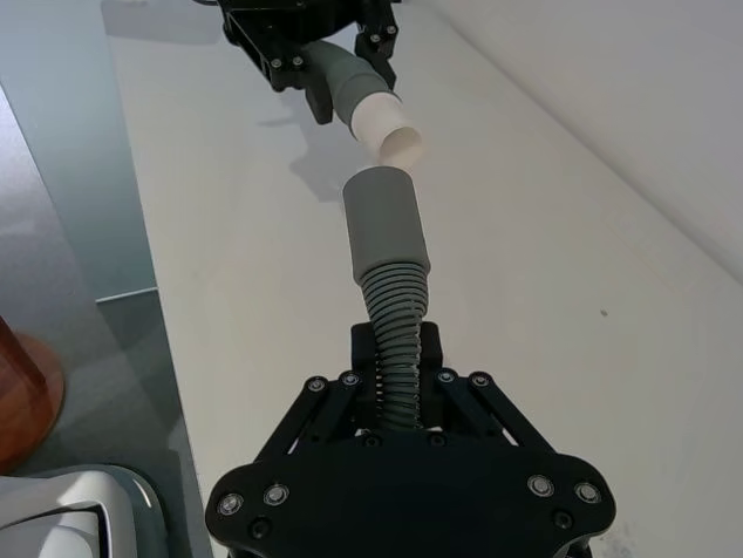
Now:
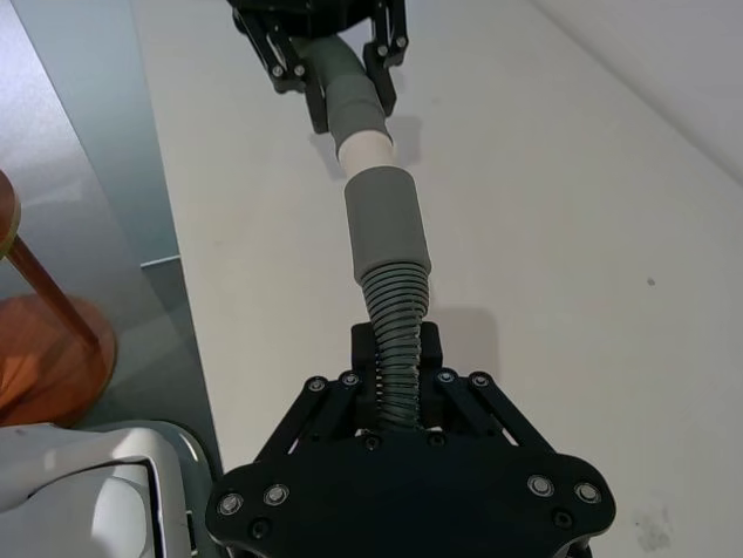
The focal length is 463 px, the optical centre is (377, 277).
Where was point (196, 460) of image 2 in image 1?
[149, 506]
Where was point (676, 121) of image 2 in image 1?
[620, 170]
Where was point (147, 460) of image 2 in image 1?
[98, 506]
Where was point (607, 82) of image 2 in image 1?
[558, 134]
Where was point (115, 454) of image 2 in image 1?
[63, 500]
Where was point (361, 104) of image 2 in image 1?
moved
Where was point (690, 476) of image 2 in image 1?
[647, 492]
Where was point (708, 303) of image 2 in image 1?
[655, 332]
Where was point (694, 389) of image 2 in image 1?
[646, 411]
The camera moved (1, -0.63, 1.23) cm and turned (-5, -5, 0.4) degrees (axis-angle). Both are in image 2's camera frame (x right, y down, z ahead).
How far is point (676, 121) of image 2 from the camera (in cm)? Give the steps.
In image 1: (620, 170)
Lens distortion: small
Corrected for the turn = (620, 170) rotated by (5, 5, -0.4) degrees = (680, 117)
Parallax in x = 680 − 676 = 4 px, too small to triangulate
Depth by eye ≈ 39.8 cm
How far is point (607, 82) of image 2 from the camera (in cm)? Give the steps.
In image 1: (558, 134)
Lens distortion: small
Corrected for the turn = (558, 134) rotated by (5, 5, -0.4) degrees = (612, 80)
Parallax in x = 612 − 607 = 5 px, too small to triangulate
Depth by eye ≈ 42.3 cm
